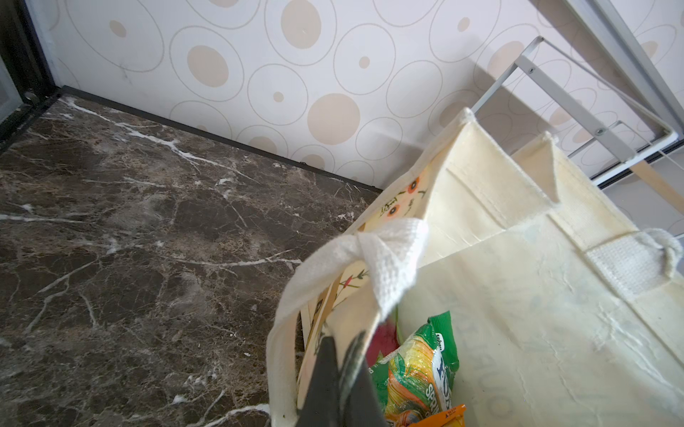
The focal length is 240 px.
What's the camera depth reading for pixel (127, 147) in centimetres?
34.4
Where along the depth axis is pixel (133, 72), counting from the camera in centimetres?
36.9
Now determine: pixel (311, 159) or pixel (144, 49), which is farther from the camera?
pixel (311, 159)
So how far away from us is pixel (413, 52) in this picture in centimetres?
39.4
